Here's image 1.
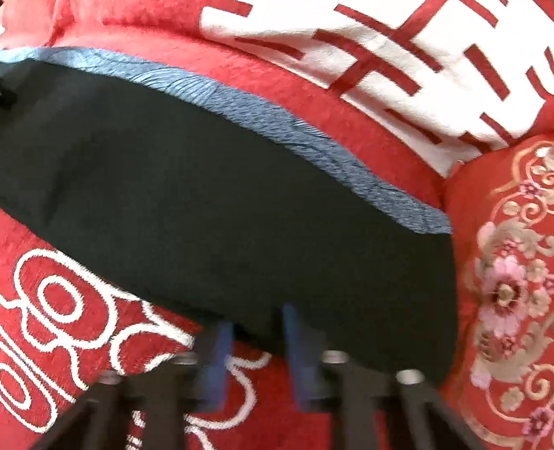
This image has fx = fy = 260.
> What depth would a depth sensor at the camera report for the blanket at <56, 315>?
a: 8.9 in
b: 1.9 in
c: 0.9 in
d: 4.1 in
d
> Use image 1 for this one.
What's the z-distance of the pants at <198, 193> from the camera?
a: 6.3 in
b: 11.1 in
a
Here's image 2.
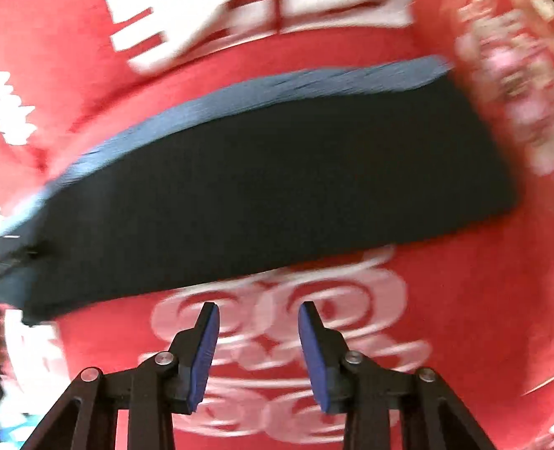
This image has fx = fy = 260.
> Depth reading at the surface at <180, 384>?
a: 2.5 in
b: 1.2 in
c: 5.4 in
a
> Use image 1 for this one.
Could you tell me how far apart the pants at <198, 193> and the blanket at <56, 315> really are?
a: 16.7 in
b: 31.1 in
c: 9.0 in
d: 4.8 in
d
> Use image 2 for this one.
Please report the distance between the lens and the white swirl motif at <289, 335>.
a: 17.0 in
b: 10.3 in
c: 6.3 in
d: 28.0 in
c
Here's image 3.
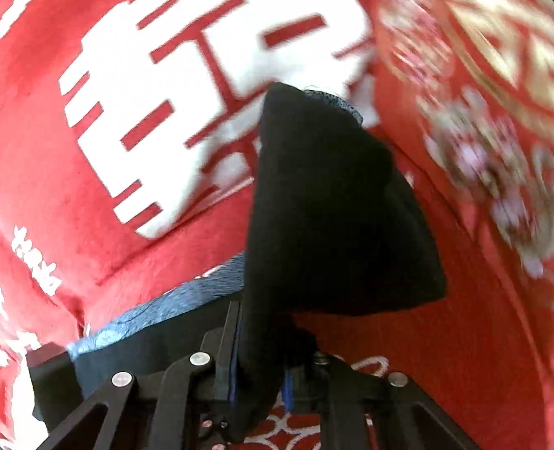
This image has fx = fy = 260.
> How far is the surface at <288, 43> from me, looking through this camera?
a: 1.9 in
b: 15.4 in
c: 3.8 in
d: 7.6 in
d
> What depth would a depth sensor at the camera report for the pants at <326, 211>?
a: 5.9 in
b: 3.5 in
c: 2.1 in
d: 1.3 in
b
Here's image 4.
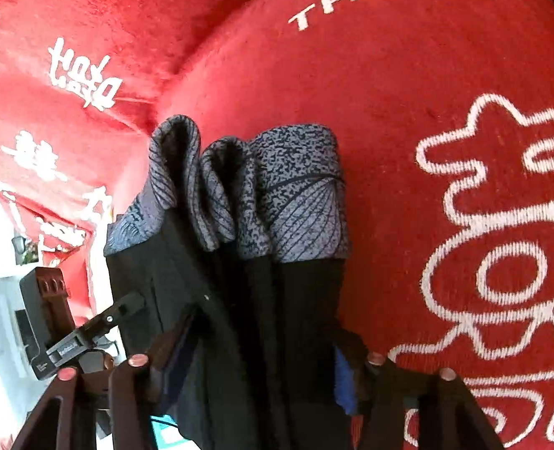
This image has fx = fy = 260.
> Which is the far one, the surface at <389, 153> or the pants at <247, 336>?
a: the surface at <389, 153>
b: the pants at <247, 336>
a
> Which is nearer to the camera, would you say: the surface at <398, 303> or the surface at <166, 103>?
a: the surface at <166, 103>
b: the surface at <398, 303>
b
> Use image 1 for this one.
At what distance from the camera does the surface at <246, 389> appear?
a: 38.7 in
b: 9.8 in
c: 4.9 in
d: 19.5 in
c
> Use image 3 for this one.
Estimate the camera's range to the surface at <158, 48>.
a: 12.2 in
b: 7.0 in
b
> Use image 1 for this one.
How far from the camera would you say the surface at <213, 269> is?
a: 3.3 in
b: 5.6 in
b
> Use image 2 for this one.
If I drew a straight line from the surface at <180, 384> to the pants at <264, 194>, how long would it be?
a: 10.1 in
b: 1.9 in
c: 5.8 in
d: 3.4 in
c
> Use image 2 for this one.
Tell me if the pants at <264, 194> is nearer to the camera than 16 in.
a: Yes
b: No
a
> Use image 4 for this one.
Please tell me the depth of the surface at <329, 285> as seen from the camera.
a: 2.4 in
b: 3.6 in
b
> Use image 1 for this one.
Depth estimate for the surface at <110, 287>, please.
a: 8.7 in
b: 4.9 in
b
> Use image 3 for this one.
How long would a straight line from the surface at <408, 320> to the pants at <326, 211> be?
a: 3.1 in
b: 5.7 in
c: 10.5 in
b
